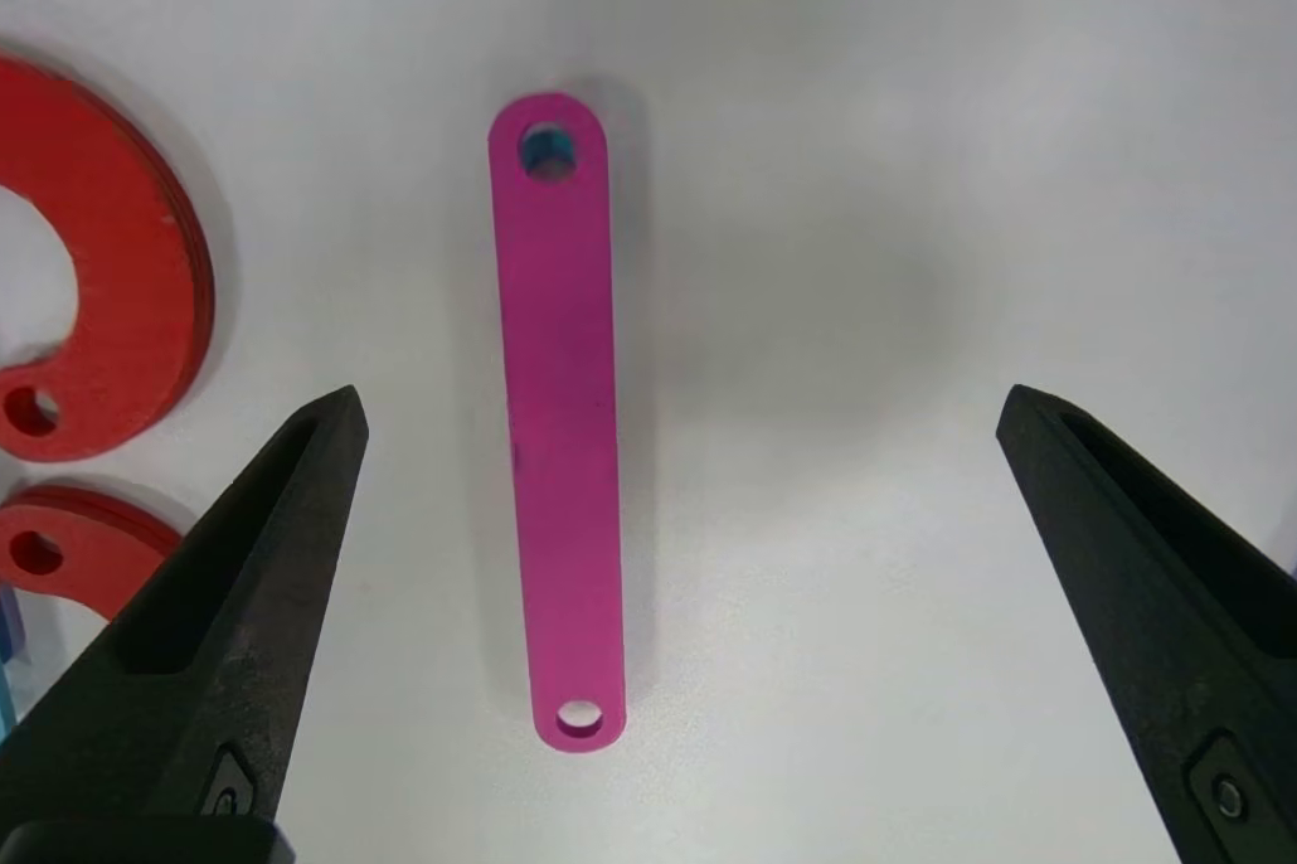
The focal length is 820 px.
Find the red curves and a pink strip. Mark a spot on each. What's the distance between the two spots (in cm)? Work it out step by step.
Red curves: at (96, 266), depth ≈ 13.9 cm
Pink strip: at (560, 416), depth ≈ 15.1 cm
Offset in the image plane ≈ 8.3 cm
Depth offset = 15.1 - 13.9 = 1.2 cm
Straight-line distance = sqrt(offset in the image plane^2 + depth offset^2) = sqrt(8.3^2 + 1.2^2) = 8.4 cm
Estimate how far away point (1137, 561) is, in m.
0.088
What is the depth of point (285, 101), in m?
0.139
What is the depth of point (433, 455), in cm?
16.2
